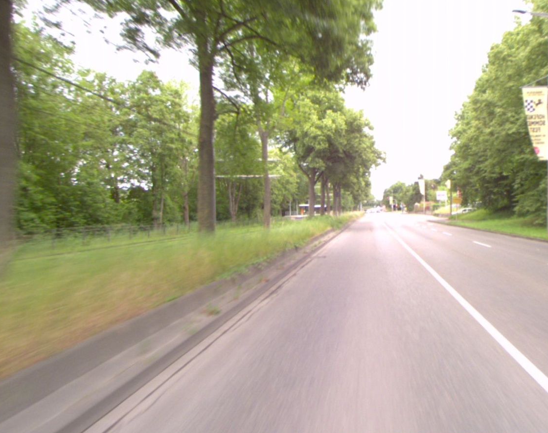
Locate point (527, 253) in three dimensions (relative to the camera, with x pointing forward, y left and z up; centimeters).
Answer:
(1504, -942, -140)

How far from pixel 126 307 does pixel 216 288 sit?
2.41 m

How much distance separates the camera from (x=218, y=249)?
955 centimetres

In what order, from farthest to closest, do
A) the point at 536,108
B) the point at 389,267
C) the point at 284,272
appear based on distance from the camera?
the point at 536,108 → the point at 389,267 → the point at 284,272

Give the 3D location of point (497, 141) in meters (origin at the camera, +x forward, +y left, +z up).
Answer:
(26.00, -14.19, 4.75)

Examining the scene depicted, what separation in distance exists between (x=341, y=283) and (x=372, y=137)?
28645 mm

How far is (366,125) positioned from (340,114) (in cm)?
341

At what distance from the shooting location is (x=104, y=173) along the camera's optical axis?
32.3m

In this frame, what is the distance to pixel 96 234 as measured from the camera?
3255cm

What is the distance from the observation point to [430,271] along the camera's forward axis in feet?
38.1

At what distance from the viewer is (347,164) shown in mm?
38462

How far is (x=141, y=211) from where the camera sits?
134ft

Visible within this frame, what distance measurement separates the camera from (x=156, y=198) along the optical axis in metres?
39.5

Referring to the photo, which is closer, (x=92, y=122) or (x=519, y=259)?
(x=519, y=259)

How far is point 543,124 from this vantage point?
19.9 m

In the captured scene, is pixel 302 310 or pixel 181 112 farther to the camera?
pixel 181 112

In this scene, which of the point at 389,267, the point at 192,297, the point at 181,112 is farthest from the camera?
the point at 181,112

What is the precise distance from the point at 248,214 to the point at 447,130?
30.5 meters

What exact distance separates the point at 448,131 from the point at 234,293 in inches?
2100

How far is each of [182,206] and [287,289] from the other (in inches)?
1658

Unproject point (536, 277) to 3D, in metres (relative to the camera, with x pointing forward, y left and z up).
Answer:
(9.64, -6.30, -1.46)

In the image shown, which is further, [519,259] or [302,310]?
[519,259]

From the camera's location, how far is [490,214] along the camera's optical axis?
47769 mm
